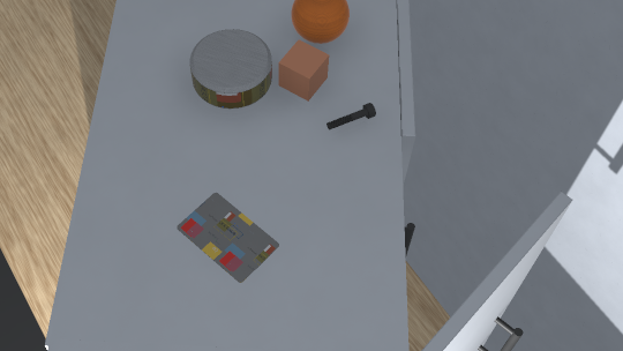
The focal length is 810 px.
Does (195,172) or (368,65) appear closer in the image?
(195,172)

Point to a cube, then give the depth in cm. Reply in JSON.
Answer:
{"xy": [302, 69], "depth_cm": 82.8}

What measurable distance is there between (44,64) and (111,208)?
38.30 inches

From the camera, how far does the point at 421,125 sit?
1892mm

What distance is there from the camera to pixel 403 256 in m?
0.763

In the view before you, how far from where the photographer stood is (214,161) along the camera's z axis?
812mm

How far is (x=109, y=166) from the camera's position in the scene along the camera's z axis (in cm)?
80.4

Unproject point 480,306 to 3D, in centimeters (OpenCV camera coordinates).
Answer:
(15.2, 11.8, 74.1)

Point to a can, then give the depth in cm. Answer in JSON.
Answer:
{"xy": [231, 68], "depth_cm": 83.0}

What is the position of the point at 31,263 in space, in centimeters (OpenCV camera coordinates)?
(-49.1, 15.5, 141.4)

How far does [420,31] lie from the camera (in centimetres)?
170.2

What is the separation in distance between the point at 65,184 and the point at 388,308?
0.935 m

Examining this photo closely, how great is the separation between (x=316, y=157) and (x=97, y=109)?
23.5cm

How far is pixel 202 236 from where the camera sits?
766 mm

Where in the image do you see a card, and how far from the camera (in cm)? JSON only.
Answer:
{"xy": [227, 237], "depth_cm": 76.7}

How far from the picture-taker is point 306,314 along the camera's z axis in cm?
73.0

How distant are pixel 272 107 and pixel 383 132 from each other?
11.8 cm

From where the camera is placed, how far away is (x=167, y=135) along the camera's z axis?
82.6 centimetres

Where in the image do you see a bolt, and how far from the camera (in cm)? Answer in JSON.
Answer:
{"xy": [352, 117], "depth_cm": 83.2}
